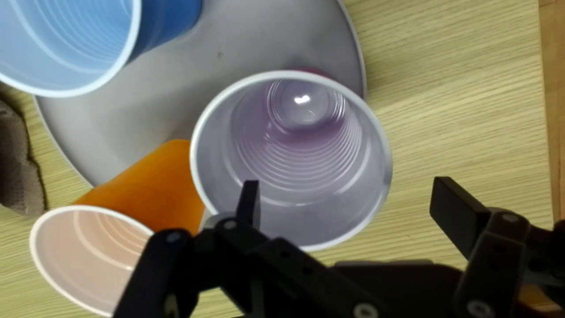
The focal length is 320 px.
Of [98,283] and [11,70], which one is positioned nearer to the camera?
[11,70]

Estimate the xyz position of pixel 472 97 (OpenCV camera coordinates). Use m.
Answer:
(0.142, -0.044, 0.245)

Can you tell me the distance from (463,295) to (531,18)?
0.229m

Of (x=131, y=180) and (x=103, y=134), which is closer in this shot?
(x=131, y=180)

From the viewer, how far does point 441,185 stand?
0.149 m

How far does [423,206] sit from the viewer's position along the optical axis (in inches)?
11.41

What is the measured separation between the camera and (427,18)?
0.225 meters

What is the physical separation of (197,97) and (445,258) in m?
0.275

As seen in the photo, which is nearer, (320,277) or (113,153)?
(320,277)

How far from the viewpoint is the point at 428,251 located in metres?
0.311

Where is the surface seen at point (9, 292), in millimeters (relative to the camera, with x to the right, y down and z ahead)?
(-342, 169, 400)

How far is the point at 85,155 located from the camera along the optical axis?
29.0cm

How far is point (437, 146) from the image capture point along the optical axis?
265 mm

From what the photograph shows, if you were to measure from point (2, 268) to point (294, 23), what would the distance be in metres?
0.437

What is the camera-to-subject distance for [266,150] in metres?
0.237

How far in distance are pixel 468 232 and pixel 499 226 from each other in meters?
0.022

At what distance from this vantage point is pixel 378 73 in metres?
0.244

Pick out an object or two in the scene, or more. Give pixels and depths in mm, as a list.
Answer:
- grey plate [247, 40]: 240 mm
- purple cup [291, 159]: 237 mm
